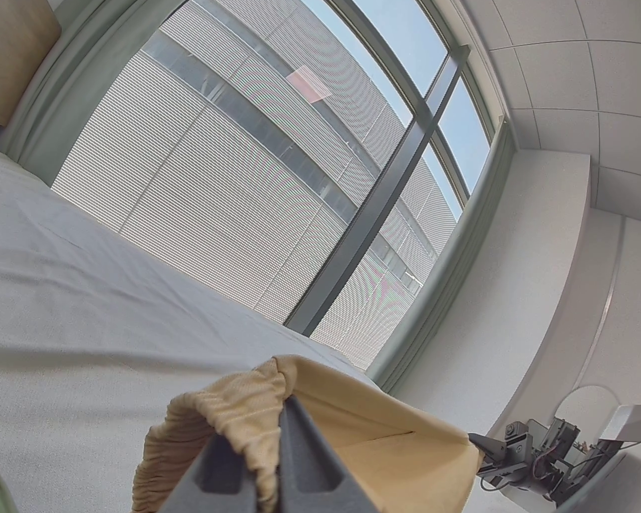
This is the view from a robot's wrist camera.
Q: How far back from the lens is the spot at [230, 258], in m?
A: 1.164 m
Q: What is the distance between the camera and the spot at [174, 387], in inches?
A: 11.5 in
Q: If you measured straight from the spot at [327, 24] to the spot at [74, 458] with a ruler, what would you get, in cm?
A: 180.3 cm
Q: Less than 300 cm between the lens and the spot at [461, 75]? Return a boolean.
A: true
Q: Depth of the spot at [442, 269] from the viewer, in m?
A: 1.852 m
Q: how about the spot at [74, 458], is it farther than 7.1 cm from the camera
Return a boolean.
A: true
